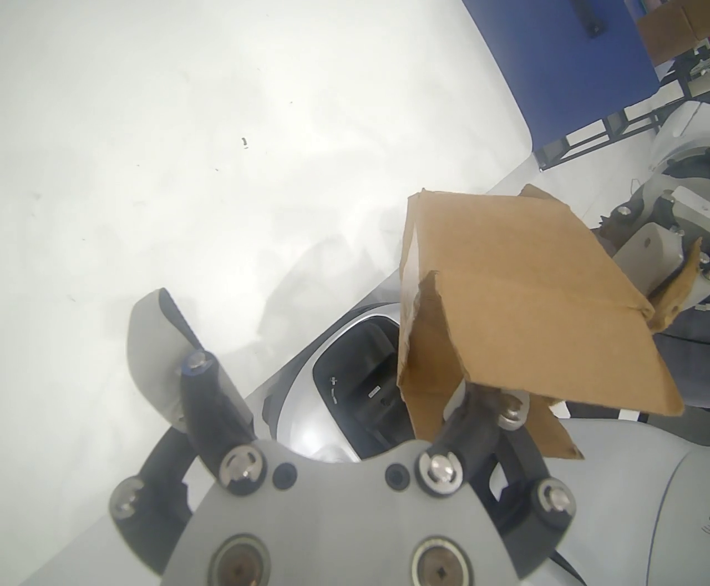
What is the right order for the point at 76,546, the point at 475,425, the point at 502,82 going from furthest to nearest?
the point at 502,82 → the point at 76,546 → the point at 475,425

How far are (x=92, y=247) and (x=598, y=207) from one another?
2854mm

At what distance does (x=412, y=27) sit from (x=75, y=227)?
515 millimetres

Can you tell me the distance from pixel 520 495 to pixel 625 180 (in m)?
3.567

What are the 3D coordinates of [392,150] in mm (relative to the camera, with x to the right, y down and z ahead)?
(65, -190, 352)

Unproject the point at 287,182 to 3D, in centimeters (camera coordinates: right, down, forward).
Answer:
(-6.2, -12.0, 28.7)

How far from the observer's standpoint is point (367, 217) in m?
0.329

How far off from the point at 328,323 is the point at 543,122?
22.84 inches

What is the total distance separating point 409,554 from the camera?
0.157 feet

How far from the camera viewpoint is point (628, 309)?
78mm

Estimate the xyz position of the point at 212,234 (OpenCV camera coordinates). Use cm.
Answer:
(-12.7, -5.6, 25.3)

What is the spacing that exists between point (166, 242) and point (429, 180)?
1.101 ft

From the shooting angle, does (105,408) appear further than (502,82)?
No

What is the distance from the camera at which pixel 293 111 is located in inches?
11.58

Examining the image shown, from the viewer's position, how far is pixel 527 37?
0.436m

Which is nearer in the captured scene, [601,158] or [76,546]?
[76,546]

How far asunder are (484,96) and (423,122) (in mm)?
175

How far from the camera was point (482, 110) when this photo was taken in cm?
44.1

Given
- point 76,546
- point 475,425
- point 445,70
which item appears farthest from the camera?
point 445,70

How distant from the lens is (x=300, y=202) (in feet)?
0.960

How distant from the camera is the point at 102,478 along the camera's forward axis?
204 millimetres

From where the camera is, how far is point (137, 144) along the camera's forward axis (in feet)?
0.748

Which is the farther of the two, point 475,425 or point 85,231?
point 85,231
